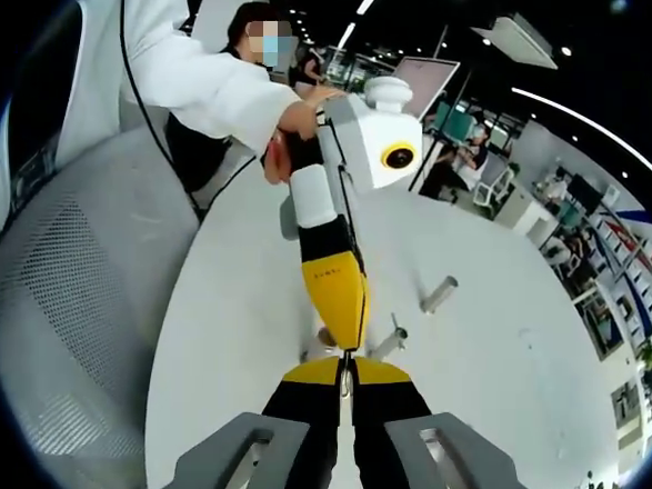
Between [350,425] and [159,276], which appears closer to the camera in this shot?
[350,425]

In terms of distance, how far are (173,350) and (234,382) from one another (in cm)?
6.9

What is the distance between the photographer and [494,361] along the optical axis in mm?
257

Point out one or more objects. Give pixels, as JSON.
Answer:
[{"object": "cotter pin", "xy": [345, 379]}]

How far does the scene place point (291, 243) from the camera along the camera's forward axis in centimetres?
33.1

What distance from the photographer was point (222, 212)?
34.0 centimetres

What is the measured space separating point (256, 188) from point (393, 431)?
16.68 inches

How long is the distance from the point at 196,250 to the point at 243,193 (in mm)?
154

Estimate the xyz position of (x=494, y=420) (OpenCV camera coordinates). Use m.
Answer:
(0.222, 0.231, 0.181)

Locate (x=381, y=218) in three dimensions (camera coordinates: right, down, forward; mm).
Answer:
(109, -52, 453)

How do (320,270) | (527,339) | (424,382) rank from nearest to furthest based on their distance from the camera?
(320,270), (424,382), (527,339)

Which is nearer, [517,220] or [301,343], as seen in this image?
[301,343]

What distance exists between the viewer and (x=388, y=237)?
0.411 meters

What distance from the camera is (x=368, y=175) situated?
17.6 centimetres

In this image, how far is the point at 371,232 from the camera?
40.6 centimetres

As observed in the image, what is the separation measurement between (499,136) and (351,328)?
18.247 ft

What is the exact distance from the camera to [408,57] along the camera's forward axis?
25.89 inches

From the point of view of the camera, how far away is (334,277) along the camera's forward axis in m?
0.109
